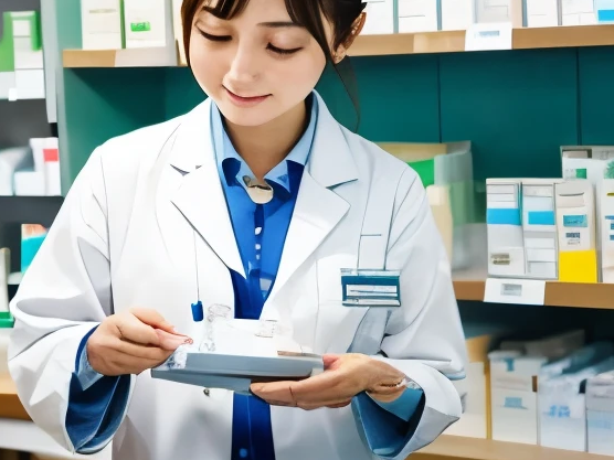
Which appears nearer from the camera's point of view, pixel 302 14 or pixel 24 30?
pixel 302 14

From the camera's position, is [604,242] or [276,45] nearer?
[276,45]

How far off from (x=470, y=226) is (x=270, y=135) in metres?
1.26

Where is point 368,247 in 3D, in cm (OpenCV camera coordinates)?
(10, 3, 205)

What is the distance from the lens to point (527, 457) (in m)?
3.03

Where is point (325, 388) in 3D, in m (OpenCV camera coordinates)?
(0.03, 0.23, 1.82)

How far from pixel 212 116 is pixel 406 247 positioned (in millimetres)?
405

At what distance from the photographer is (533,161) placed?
341cm

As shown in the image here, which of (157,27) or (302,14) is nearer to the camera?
(302,14)

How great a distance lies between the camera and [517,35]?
296 cm

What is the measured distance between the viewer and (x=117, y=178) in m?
2.05

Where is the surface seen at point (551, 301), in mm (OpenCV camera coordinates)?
(580, 170, 2965)

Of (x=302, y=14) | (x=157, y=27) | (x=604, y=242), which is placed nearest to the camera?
(x=302, y=14)

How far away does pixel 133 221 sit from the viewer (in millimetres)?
2033

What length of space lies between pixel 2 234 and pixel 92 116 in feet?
1.80

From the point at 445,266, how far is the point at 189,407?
1.58 feet

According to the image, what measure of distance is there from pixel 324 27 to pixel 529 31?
1.07m

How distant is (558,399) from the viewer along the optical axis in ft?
9.96

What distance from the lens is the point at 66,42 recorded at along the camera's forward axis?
3652 mm

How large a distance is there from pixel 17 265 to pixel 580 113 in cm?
184

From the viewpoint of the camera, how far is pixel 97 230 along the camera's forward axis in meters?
2.01

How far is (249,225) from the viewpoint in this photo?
2.08 meters

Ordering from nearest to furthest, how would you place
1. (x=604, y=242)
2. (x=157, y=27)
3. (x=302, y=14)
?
(x=302, y=14) < (x=604, y=242) < (x=157, y=27)
